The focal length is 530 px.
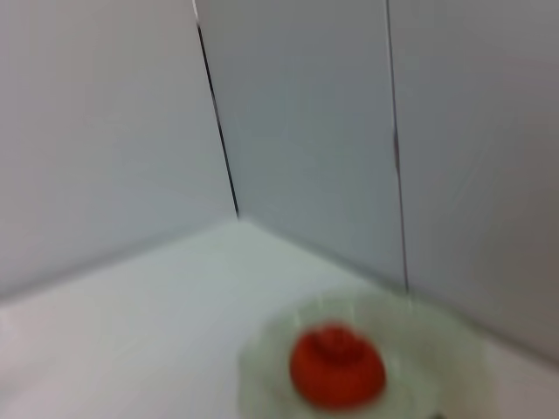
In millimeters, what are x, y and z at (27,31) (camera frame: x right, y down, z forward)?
(-351, -244, 727)

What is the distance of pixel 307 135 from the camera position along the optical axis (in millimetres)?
702

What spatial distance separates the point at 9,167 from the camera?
763mm

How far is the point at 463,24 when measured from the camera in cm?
45.7

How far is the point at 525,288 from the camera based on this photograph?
19.90 inches

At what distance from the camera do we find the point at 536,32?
40.9 cm

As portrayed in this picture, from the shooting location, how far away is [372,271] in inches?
27.28

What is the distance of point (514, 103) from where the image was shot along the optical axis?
0.444 metres

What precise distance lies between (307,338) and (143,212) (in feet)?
1.577

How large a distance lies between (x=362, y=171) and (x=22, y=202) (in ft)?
1.652

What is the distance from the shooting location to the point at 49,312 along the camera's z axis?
2.401 feet

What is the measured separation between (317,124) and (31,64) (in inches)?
16.10

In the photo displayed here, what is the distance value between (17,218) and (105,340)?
269 mm

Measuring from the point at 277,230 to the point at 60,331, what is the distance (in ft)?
1.156

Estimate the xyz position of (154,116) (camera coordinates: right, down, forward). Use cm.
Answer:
(-20.9, -15.0, 84.4)

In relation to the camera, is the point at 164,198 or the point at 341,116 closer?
the point at 341,116

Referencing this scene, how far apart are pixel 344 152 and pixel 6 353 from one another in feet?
1.579

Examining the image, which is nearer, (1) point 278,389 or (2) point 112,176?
(1) point 278,389

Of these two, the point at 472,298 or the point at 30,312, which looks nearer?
the point at 472,298

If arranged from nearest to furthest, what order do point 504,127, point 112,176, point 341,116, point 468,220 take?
point 504,127 → point 468,220 → point 341,116 → point 112,176

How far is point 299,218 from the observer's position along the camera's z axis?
0.799 metres

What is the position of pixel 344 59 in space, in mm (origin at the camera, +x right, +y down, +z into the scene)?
(66, -169, 593)

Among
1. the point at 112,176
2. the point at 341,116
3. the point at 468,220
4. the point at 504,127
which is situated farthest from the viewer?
the point at 112,176
